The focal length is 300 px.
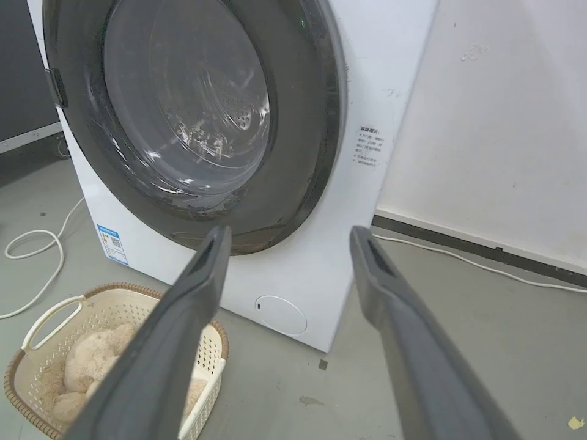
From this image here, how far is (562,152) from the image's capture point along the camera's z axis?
2.400 feet

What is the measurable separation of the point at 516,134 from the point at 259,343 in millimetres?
795

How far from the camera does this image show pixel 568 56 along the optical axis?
63.4 cm

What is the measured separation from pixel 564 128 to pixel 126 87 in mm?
944

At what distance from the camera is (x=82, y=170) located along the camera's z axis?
0.599 m

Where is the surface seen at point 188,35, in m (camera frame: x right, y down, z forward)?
(-0.148, -0.259, 0.408)

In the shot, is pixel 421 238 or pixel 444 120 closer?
pixel 444 120

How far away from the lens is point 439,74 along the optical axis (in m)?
0.737

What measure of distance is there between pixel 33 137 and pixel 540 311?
170.0 centimetres

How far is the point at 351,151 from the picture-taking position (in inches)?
14.59

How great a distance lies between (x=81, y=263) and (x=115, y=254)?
0.130 metres

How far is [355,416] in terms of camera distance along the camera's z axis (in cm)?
55.3

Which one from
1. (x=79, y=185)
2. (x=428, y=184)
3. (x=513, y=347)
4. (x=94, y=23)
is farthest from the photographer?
(x=79, y=185)

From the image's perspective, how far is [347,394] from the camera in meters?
0.583

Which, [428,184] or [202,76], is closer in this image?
[202,76]

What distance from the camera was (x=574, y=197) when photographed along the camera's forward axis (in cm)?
77.2

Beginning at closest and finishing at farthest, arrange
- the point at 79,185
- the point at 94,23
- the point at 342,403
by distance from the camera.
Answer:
the point at 94,23 → the point at 342,403 → the point at 79,185

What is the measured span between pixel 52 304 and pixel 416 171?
0.996 m

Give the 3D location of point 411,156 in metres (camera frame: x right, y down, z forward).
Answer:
(0.336, -0.181, 0.864)

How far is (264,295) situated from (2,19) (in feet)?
3.771

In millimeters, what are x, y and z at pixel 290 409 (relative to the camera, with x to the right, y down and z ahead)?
(-7, 348, 550)

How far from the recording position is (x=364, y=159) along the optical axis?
36.9 cm

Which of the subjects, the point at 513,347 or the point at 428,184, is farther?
the point at 428,184
